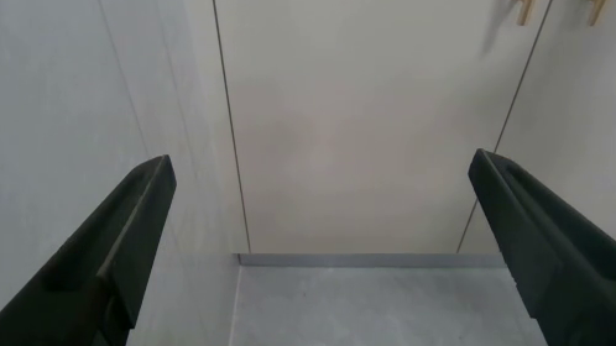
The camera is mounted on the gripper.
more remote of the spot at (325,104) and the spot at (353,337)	the spot at (353,337)
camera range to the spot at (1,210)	17.6 cm
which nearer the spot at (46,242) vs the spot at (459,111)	the spot at (46,242)
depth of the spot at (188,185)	47.1 cm
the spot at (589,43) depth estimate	51.4 cm
